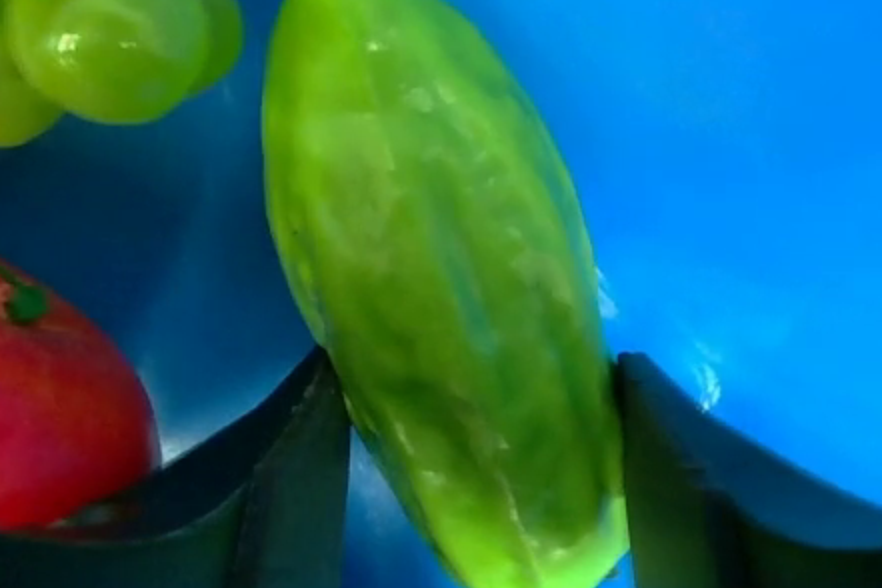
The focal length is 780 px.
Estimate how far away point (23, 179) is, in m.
0.128
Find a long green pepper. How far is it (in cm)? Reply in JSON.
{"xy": [443, 287], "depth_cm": 10.8}
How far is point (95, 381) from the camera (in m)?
0.095
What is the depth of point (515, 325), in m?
0.112
